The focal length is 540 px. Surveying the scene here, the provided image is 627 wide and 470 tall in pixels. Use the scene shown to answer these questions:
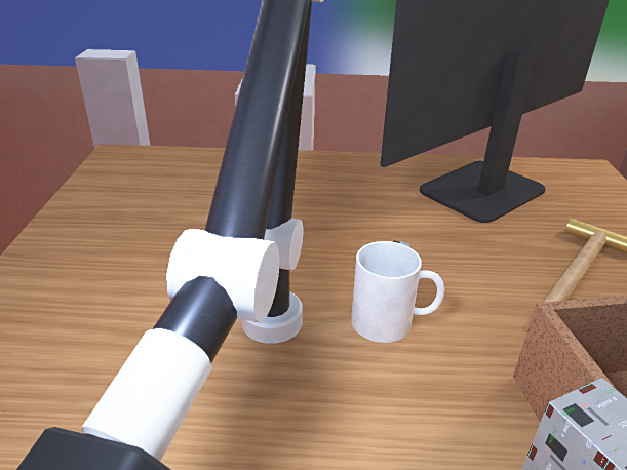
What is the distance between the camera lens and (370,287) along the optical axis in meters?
0.688

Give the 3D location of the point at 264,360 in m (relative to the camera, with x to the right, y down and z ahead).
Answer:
(-0.063, 0.162, 0.696)

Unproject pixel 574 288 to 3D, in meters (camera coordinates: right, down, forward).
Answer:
(0.390, 0.081, 0.814)

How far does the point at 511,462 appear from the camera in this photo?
580 mm

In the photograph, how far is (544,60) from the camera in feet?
3.371

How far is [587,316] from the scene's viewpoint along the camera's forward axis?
0.624 meters

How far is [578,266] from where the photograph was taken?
844mm

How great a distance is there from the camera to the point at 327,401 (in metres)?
0.642

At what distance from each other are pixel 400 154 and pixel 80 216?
58.3cm

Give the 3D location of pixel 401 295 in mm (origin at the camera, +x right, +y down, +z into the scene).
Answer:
(112, 76, 688)

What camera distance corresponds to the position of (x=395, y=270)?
0.758 m

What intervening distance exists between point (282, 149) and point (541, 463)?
1.342 ft

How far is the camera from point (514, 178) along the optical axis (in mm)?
1131

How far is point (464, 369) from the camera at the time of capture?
690mm
